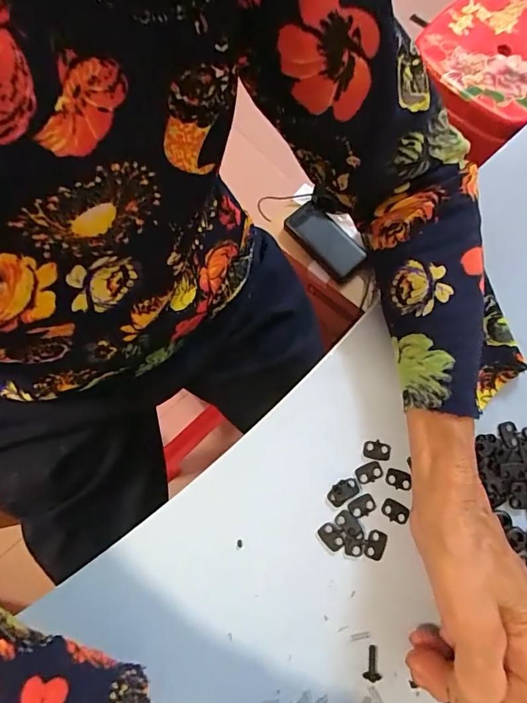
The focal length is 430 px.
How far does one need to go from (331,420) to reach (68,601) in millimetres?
210

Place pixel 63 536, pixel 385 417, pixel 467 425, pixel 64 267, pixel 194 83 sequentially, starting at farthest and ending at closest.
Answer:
pixel 63 536 > pixel 385 417 > pixel 64 267 > pixel 467 425 > pixel 194 83

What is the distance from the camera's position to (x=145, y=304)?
341mm

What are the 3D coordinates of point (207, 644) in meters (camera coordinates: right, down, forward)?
(-0.036, 0.190, 0.277)

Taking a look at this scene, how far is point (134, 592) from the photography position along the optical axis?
28.5 cm

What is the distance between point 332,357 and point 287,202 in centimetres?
57.3

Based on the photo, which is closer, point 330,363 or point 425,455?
point 425,455

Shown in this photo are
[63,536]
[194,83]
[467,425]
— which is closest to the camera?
[194,83]

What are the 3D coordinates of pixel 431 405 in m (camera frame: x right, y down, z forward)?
(0.104, 0.034, 0.266)

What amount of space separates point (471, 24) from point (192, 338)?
795 mm

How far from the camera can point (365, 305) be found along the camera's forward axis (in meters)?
0.781

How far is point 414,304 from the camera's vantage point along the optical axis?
282 mm

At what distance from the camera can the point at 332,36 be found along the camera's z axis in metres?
0.215

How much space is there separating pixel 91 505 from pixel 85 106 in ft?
1.310

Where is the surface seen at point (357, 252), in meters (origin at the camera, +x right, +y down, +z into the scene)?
(0.169, -0.177, 0.766)

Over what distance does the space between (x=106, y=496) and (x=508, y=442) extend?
1.304 feet

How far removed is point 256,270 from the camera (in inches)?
18.05

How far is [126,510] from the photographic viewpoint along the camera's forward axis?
1.574ft

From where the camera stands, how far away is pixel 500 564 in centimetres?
22.1

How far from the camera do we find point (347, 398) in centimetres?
31.8

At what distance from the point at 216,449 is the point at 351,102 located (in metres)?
0.866

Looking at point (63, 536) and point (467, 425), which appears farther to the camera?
point (63, 536)
